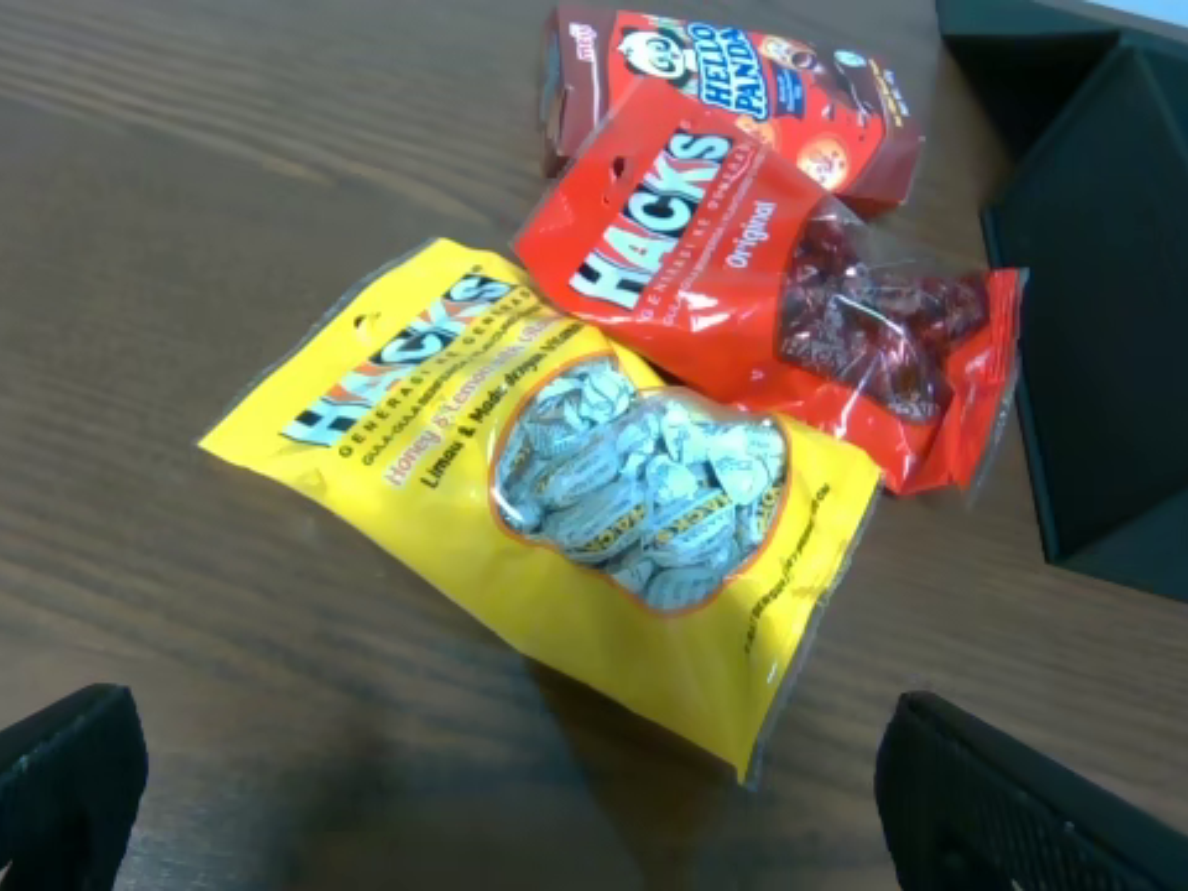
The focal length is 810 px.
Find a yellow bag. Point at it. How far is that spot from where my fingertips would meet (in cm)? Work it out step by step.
Where the fingertips would meet: at (498, 731), depth ≈ 9.5 cm
Yellow bag: at (629, 520), depth ≈ 18.8 cm
Ahead = object depth - fingertip depth = 18.8 - 9.5 = 9.3 cm
Right of the fingertips ≈ 3.0 cm
Down from the fingertips ≈ -1.6 cm
Straight-line distance = √(ahead² + right² + down²) = √(9.3² + 3.0² + (-1.6)²) = 9.9 cm
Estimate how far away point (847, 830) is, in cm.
19.5
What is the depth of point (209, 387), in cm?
23.6
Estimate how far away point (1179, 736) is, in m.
0.223
